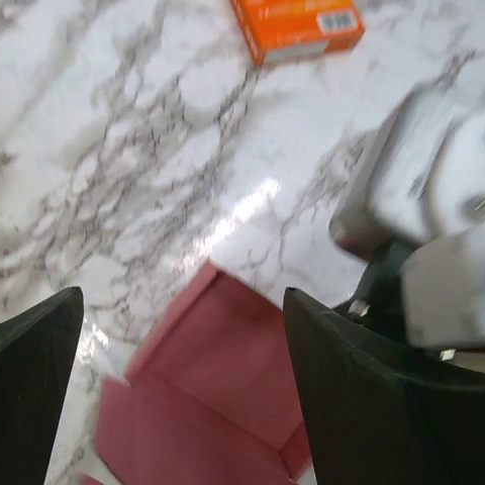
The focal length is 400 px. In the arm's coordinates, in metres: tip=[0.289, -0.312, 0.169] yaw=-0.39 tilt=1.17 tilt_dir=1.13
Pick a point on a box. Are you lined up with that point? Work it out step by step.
Box: at (282, 29)
Where the gripper would land if lowered vertically: (169, 330)
Offset right in the picture ≈ 0.090 m
Offset up in the picture ≈ 0.246 m
Picture right, in the arm's axes = (cos(yaw), sin(yaw)) = (cos(-0.39), sin(-0.39)) = (0.925, -0.380)
Picture up, in the arm's axes = (-sin(yaw), cos(yaw)) = (0.380, 0.925)
Move = offset right × picture right + offset up × picture up = 0.090 × (0.925, -0.380) + 0.246 × (0.380, 0.925) = (0.177, 0.193) m
Target = tip + move = (0.289, -0.312) + (0.177, 0.193) = (0.466, -0.119) m
Length of the move = √(0.177² + 0.193²) = 0.262 m
Lined up (within 0.02 m)? 0.262 ≥ 0.02, so no
